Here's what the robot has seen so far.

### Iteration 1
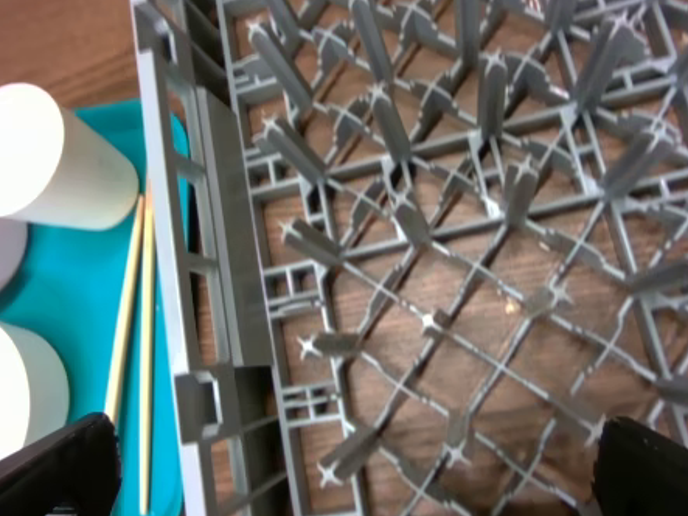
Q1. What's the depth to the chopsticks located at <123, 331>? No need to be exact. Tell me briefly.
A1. About 33 cm.


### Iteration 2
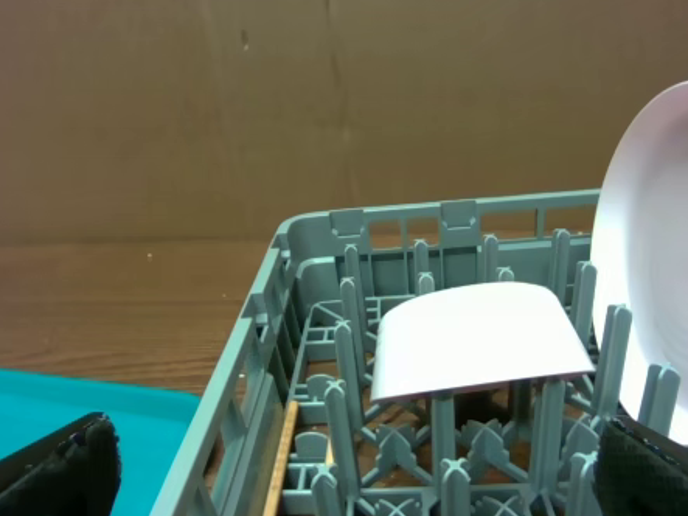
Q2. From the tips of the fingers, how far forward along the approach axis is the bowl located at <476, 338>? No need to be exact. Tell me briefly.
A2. Around 13 cm to go.

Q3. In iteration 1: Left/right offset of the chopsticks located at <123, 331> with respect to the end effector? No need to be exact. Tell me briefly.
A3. Approximately 15 cm left.

